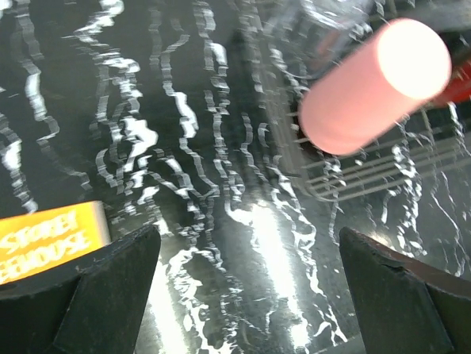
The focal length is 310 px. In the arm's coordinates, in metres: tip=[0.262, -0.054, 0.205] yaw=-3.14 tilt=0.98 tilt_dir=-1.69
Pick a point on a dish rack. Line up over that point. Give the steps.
Dish rack: pixel (441, 138)
Going straight down, the gripper lands at: (219, 228)
Offset right in the image ≈ 0.287 m
Offset up in the image ≈ 0.121 m
Image right, in the arm's axes = (cos(yaw), sin(yaw)) = (cos(-3.14), sin(-3.14)) = (-1.000, -0.002)
Image up, in the arm's axes = (-sin(yaw), cos(yaw)) = (0.002, -1.000)
Move = offset right × image right + offset up × image up = 0.287 × (-1.000, -0.002) + 0.121 × (0.002, -1.000) = (-0.287, -0.122) m
Target = tip + move = (0.262, -0.054) + (-0.287, -0.122) = (-0.025, -0.176) m
Distance to move = √((-0.287)² + (-0.122)²) = 0.312 m
Lined up already (within 0.02 m)? 0.312 ≥ 0.02, so no
